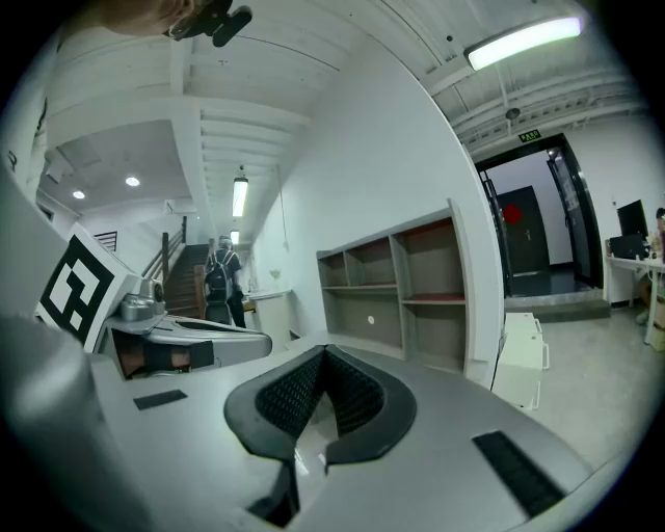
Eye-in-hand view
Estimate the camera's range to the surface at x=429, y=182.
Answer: about 0.54 m
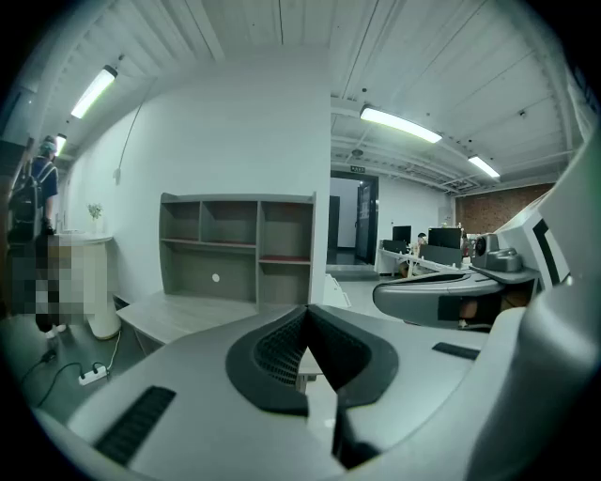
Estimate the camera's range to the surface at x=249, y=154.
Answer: about 0.72 m
